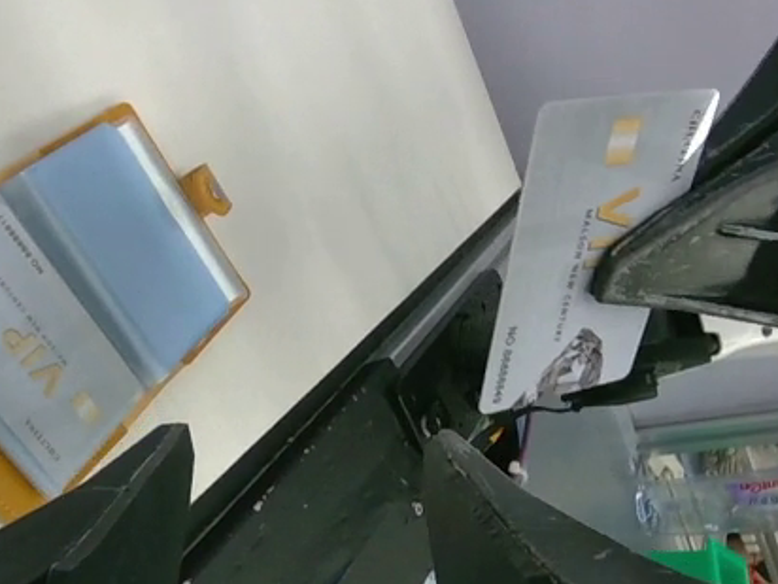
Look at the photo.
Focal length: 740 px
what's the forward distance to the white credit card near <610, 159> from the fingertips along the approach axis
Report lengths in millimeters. 67 millimeters
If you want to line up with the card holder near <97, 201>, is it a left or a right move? Left
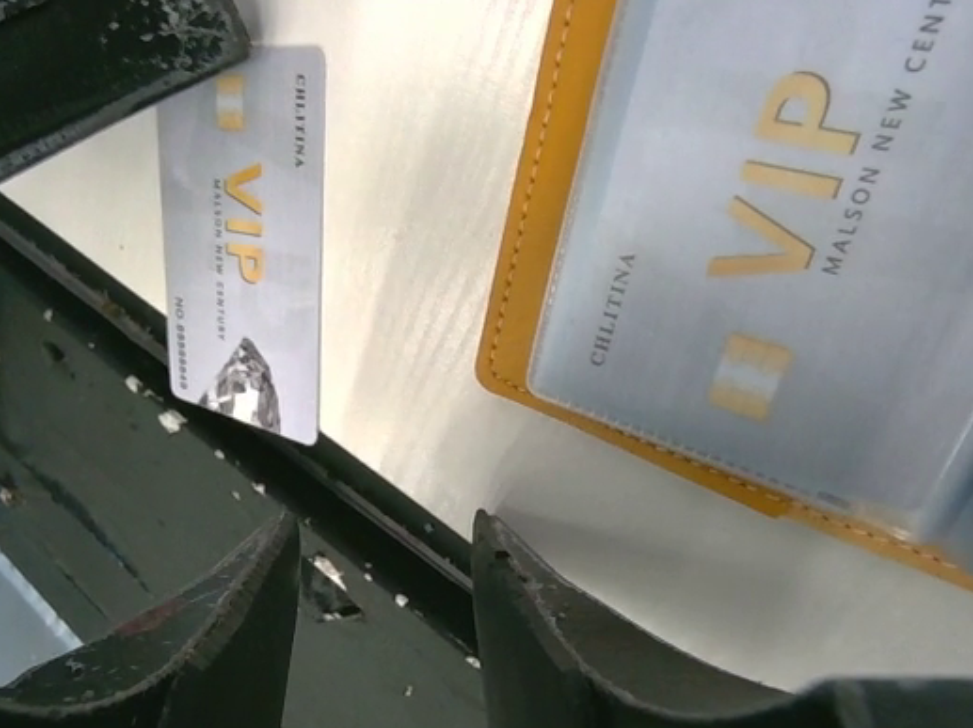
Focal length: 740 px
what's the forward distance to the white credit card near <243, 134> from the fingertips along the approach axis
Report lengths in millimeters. 75 millimeters
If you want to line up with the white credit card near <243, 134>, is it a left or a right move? Left
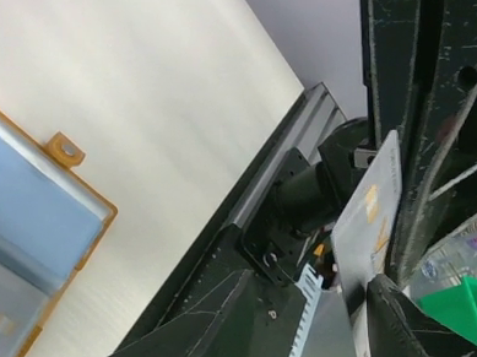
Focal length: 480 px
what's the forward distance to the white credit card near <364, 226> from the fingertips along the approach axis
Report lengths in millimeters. 10 millimeters
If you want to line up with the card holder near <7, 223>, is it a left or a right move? Left
